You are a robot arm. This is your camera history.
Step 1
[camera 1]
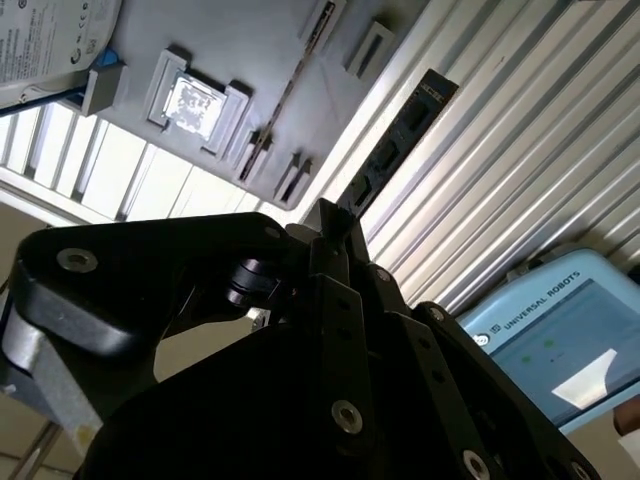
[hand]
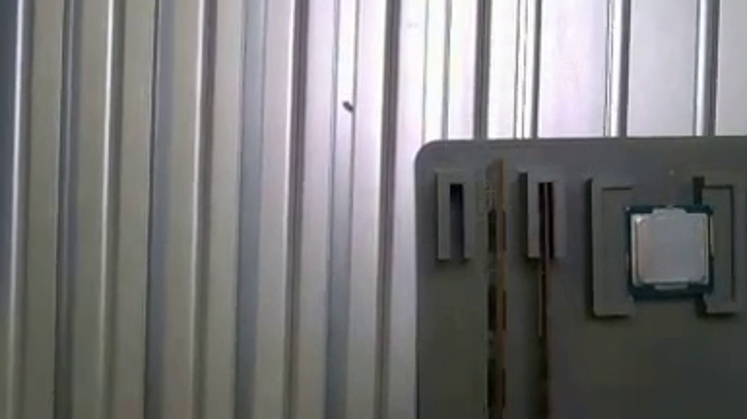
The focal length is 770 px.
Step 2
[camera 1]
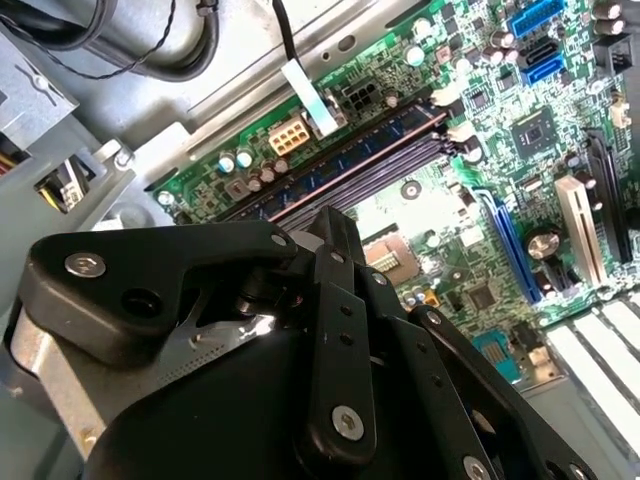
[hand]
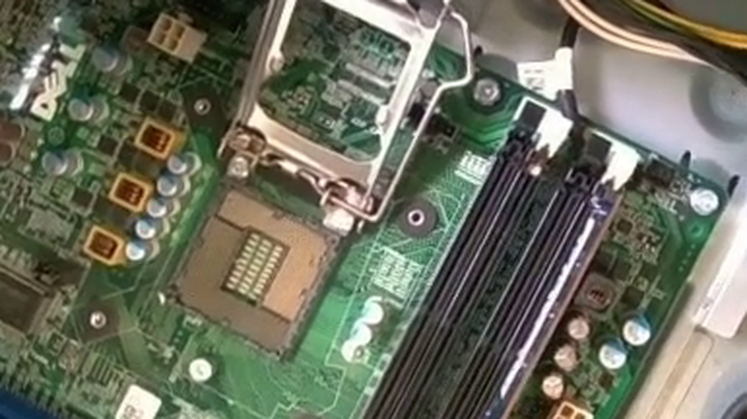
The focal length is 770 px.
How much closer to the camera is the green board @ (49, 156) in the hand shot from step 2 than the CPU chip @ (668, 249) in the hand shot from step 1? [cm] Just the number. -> 8.5
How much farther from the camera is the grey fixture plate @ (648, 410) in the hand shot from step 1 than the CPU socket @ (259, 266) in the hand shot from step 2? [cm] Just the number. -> 9.2
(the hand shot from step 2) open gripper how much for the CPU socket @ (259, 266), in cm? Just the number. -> 4.0
